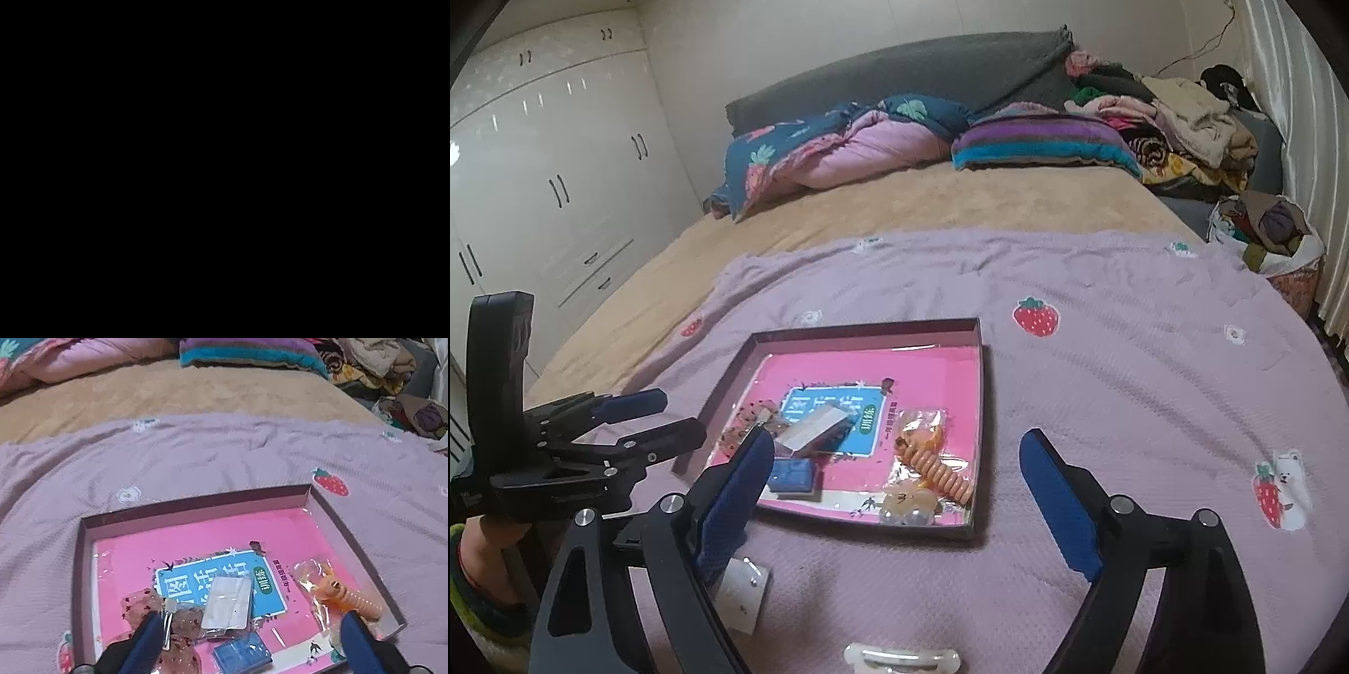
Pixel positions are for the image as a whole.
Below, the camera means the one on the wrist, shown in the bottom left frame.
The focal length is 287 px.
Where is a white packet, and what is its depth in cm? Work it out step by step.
Position in the image: (228, 604)
Endpoints: (207, 599), (250, 604)
Span in pixels = sqrt((250 - 207)^2 + (604 - 599)^2) = 43 px
Physical span: about 4.1 cm
Distance = focal length * physical span / span in pixels = 287 * 4.1 / 43 = 27.4 cm
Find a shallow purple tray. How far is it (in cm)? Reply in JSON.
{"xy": [344, 536], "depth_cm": 33.8}
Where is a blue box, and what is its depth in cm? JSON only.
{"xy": [243, 657], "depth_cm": 22.6}
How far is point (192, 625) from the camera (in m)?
0.239
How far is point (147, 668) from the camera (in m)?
0.088
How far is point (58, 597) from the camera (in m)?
0.251
